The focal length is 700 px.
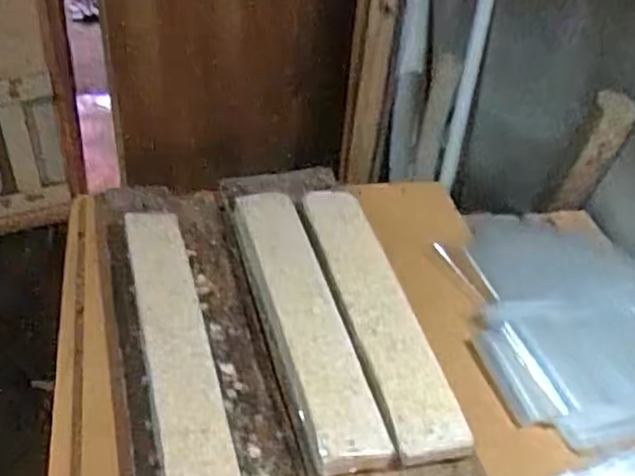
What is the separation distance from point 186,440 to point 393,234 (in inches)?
20.88

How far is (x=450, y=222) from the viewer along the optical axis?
993 mm

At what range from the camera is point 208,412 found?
24.76 inches

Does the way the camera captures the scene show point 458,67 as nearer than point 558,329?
No

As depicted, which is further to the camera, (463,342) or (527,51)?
(527,51)

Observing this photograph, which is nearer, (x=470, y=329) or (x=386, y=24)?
(x=470, y=329)

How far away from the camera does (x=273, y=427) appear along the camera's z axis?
671mm

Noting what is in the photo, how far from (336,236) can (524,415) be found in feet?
0.938

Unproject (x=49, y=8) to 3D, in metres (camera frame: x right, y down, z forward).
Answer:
(-0.665, -0.572, 1.687)

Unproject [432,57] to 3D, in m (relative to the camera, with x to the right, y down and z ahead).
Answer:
(0.242, -0.387, 1.569)

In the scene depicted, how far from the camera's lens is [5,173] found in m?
1.849

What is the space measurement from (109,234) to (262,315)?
8.81 inches

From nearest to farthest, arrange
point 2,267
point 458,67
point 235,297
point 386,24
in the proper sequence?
1. point 235,297
2. point 458,67
3. point 386,24
4. point 2,267

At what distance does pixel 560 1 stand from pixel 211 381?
35.20 inches

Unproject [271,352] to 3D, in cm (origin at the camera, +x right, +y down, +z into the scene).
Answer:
(-4.9, 12.0, 73.8)

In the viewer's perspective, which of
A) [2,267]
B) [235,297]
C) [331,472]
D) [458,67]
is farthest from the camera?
[2,267]

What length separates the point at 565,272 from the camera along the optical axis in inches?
36.41

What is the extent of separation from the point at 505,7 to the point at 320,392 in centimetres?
86.1

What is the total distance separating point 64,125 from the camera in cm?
184.9

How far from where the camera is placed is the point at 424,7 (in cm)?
156.1

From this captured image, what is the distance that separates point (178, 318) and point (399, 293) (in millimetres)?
238

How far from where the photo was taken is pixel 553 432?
0.738 meters

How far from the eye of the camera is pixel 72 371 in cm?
70.7
